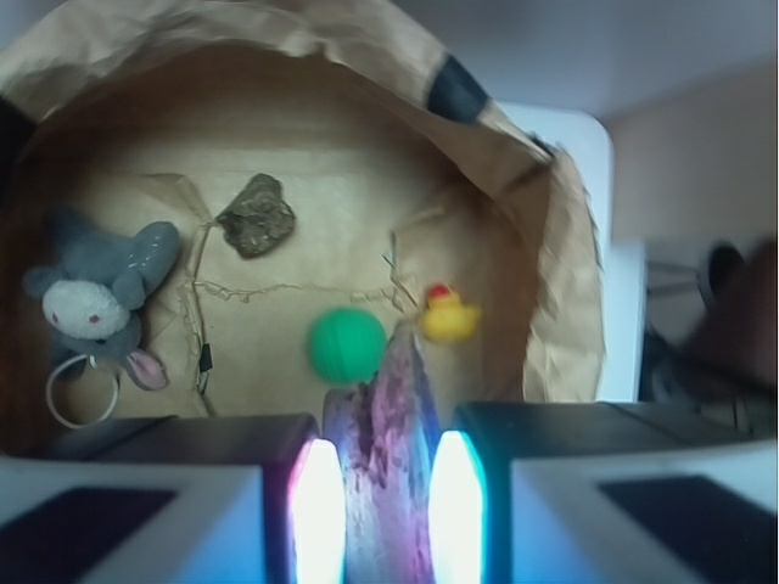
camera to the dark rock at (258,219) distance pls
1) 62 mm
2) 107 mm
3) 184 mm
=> 3)
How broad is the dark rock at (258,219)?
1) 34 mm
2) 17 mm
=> 1)
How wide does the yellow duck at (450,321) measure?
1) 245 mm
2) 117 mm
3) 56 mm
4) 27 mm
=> 4)
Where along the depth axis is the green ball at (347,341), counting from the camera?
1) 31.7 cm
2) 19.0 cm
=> 2)
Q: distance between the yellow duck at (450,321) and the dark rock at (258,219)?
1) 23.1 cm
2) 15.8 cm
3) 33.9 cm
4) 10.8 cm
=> 4)
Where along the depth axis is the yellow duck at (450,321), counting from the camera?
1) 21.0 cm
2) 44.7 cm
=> 1)
